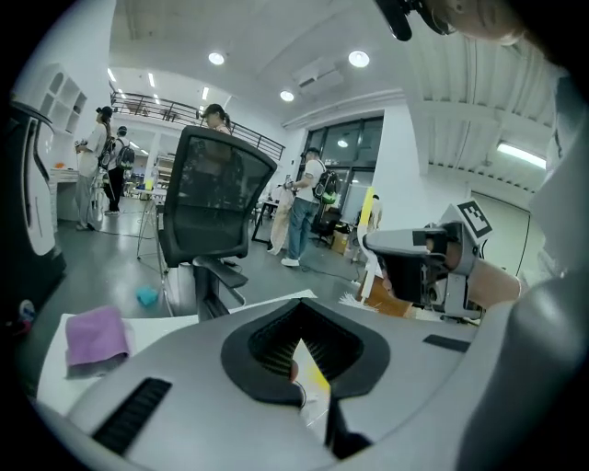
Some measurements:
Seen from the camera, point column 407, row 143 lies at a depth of 254.0 centimeters.
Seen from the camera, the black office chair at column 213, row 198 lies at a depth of 58.5 centimeters.
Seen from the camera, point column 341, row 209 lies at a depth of 411.1 centimeters.
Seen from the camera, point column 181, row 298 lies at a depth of 74.1 centimeters.
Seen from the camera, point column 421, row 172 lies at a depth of 238.6 centimeters.
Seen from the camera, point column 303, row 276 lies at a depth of 159.3 centimeters.
